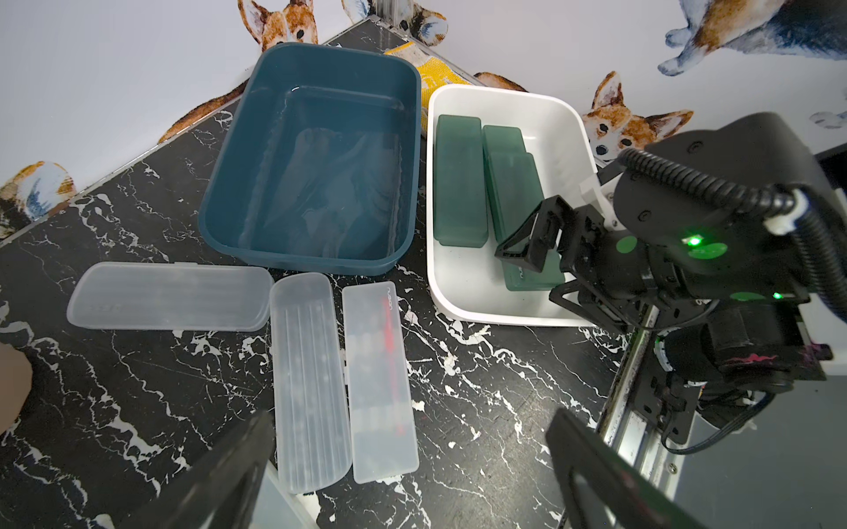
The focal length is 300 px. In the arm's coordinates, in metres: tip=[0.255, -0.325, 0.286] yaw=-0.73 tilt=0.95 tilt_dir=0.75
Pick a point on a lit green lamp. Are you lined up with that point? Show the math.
Lit green lamp: at (693, 241)
Spot straight below the gripper: (385, 421)
Gap right in the picture ≈ 0.135 m
Gap up in the picture ≈ 0.073 m
Picture right, in the arm's axes = (cos(yaw), sin(yaw)) = (cos(-0.73), sin(-0.73)) = (0.745, -0.667)
Picture up, in the arm's axes = (-sin(yaw), cos(yaw)) = (0.667, 0.745)
Move = gap right · picture right + gap up · picture up = 0.135 · (0.745, -0.667) + 0.073 · (0.667, 0.745) = (0.149, -0.036) m
New position = tip + move = (0.255, -0.325) + (0.149, -0.036) = (0.404, -0.361) m
Length of the move = √(0.149² + (-0.036)²) = 0.153 m
Lined up (within 0.02 m)? 0.153 ≥ 0.02, so no
